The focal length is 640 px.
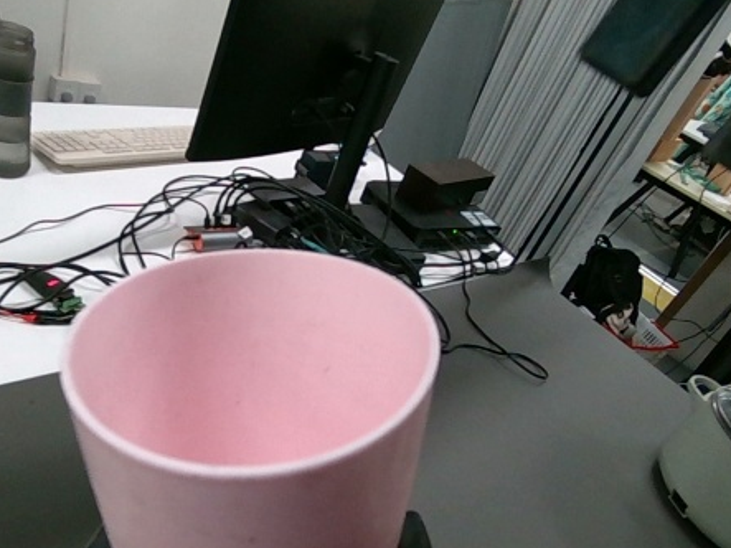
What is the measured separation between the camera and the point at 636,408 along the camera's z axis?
3.520 feet

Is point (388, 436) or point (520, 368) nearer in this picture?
point (388, 436)

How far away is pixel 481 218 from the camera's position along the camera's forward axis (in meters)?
1.387

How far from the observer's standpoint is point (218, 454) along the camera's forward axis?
0.513ft

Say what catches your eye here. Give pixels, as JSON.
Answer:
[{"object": "cup", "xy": [253, 454]}]

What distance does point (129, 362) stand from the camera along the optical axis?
0.428 feet

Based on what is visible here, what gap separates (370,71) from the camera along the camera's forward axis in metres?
1.007

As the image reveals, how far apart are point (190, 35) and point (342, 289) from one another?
2.612 m

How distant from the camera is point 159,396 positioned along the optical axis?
0.140 metres

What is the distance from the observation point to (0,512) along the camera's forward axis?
513 mm

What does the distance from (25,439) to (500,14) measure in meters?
2.372

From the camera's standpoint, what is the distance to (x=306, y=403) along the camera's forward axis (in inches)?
5.97

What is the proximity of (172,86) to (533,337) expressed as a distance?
1.970 m

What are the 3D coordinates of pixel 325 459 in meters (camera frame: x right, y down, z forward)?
(-0.006, 0.026, 0.088)

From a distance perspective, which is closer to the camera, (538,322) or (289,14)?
(289,14)

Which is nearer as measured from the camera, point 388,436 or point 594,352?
point 388,436

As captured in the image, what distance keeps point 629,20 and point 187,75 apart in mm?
2486

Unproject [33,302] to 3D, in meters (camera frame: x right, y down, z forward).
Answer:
(-0.405, 0.034, 0.746)
